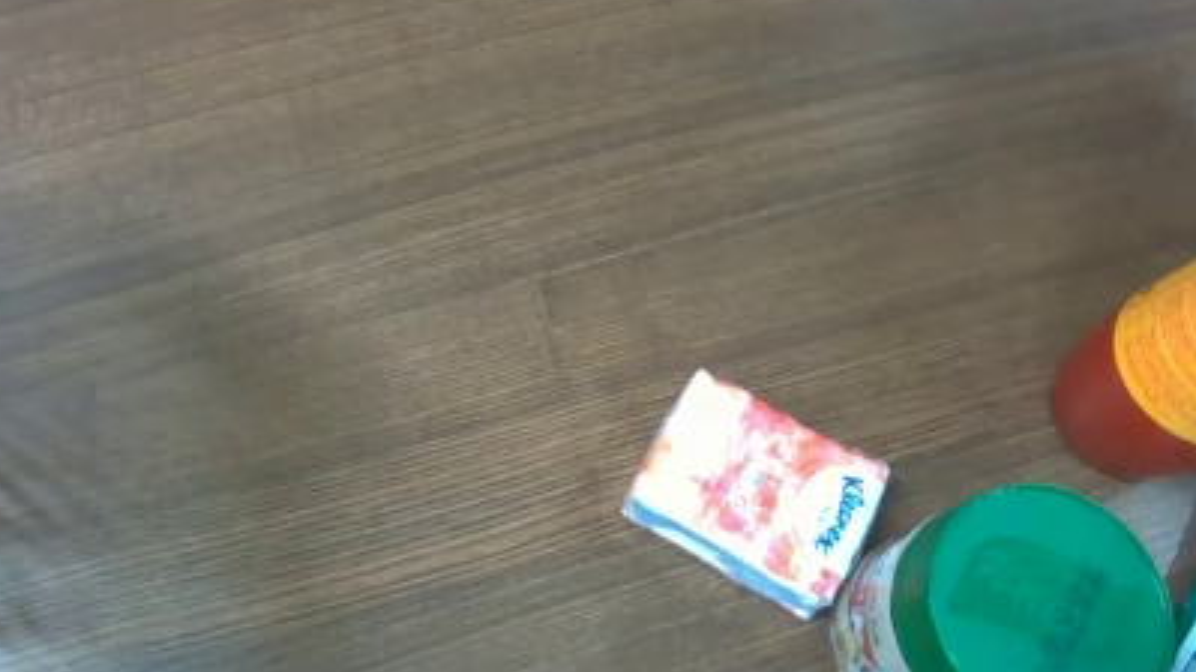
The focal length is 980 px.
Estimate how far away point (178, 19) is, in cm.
39.9
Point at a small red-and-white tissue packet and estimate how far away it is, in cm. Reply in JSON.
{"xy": [750, 490], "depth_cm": 31.6}
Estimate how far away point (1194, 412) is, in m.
0.301
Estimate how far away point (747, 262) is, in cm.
37.6
